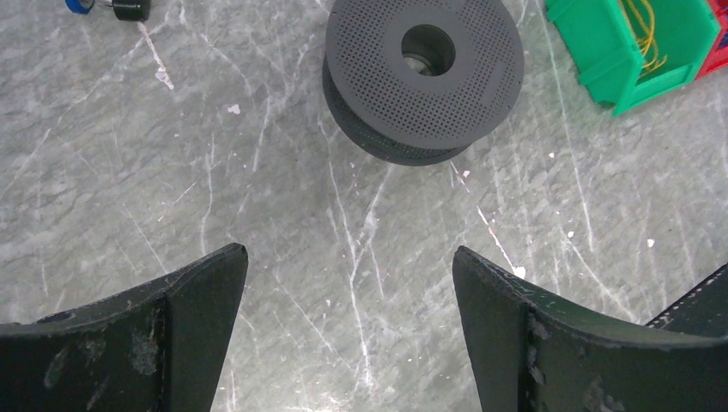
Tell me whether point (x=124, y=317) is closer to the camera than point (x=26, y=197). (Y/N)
Y
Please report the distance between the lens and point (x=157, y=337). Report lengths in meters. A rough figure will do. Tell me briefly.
Point (x=157, y=337) is at a depth of 0.09 metres.
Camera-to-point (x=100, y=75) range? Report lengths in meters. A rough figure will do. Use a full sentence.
The distance between the camera and point (x=100, y=75) comes out to 0.37 metres.
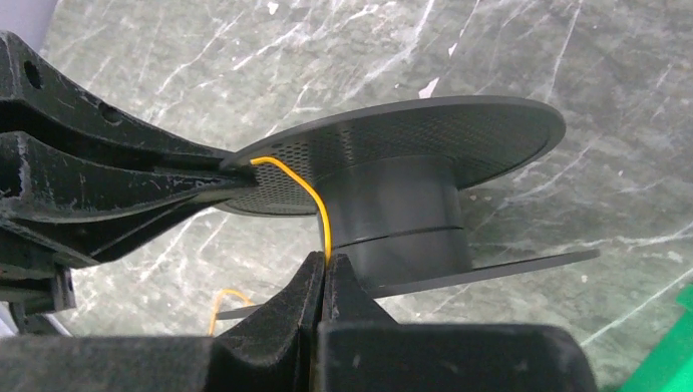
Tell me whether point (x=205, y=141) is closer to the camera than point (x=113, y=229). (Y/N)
N
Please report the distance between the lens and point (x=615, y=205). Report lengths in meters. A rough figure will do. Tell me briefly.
Point (x=615, y=205) is at a depth of 0.29 metres.
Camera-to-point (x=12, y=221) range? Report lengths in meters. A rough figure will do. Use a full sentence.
The distance between the camera and point (x=12, y=221) comes out to 0.11 metres.
